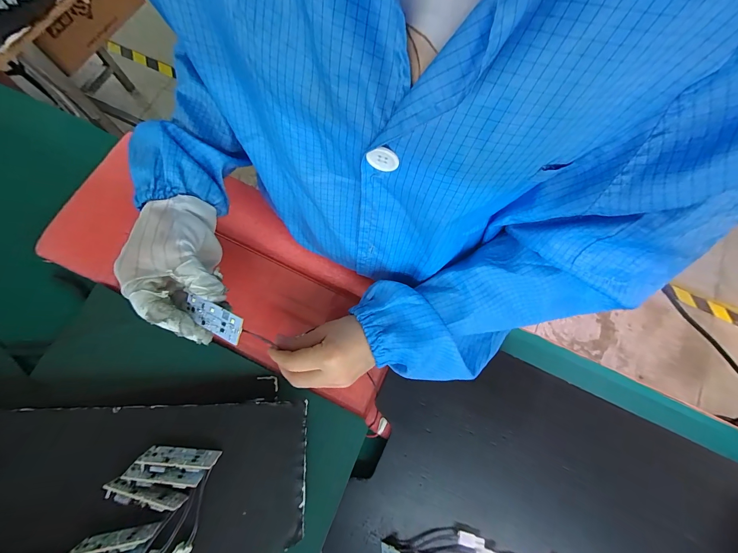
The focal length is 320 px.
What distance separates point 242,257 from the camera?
394 mm

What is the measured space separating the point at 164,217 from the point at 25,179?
608 mm

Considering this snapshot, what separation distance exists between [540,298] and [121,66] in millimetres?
1804

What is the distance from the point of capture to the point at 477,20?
0.413 feet

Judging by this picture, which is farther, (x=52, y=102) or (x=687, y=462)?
(x=52, y=102)

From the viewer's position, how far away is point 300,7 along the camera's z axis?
154mm

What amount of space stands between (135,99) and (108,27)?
30.05 inches

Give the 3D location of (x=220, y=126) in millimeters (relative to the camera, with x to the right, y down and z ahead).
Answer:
(-154, -155, 330)

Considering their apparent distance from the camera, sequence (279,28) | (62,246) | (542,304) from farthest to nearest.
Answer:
(62,246) > (542,304) > (279,28)

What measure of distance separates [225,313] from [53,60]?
0.791 metres

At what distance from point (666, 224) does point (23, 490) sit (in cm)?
57.3

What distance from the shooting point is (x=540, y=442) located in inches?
13.64

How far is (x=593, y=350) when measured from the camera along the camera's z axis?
113.3cm

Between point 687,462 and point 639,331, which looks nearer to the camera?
point 687,462

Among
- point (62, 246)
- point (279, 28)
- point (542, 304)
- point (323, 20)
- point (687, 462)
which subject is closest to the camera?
point (323, 20)

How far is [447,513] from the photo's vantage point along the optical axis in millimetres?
330

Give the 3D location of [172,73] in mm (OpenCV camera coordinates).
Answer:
(-872, -899, 1414)

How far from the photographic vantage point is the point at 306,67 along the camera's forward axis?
0.175 metres

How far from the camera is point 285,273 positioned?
0.400m

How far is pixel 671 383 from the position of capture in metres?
1.113

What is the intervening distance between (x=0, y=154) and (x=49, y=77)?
7.63 inches

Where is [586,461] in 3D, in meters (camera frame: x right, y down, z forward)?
(0.231, 0.196, 0.339)

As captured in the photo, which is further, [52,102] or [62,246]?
[52,102]
